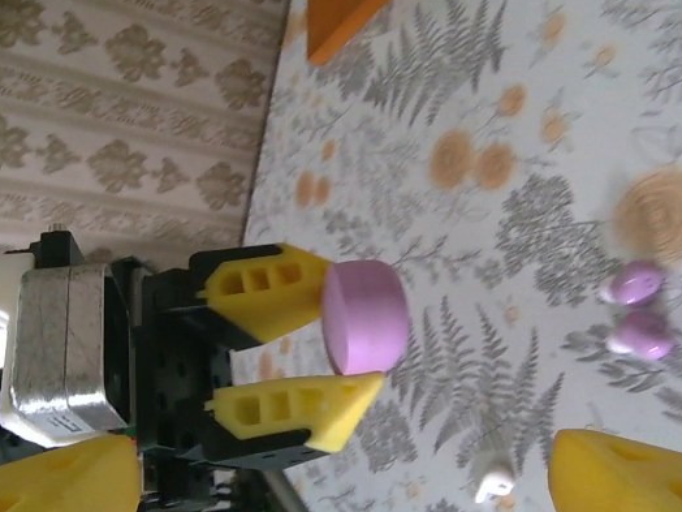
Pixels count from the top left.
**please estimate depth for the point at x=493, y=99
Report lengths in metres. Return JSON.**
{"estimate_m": 0.318}

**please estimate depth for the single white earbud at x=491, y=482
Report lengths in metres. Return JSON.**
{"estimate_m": 0.274}

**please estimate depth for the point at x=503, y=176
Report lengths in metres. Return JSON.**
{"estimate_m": 0.305}

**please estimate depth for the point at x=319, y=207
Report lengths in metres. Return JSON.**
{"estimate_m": 0.499}

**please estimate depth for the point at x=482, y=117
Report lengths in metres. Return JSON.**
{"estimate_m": 0.324}

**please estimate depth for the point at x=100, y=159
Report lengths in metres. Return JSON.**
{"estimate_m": 0.639}

